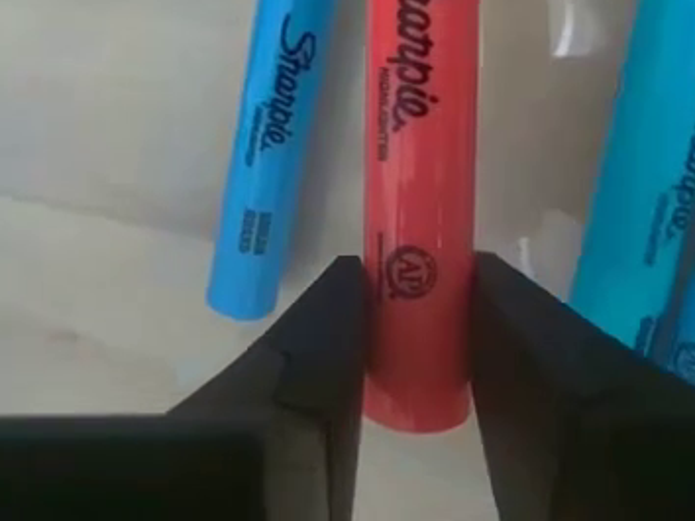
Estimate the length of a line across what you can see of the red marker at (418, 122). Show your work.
Actual size ≈ 1.6 cm
Edges: (368, 122), (476, 124)
Apparent size = √((476 - 368)² + (124 - 122)²) = 108 px
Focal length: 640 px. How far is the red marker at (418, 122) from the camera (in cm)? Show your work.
Depth = focal length × actual size / apparent size = 640 × 1.6 / 108 = 9.5 cm
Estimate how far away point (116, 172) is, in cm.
19.2
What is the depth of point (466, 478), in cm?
16.6
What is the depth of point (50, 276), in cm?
21.8
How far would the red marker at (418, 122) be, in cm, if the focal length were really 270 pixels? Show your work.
Depth = focal length × actual size / apparent size = 270 × 1.6 / 108 = 4.0 cm
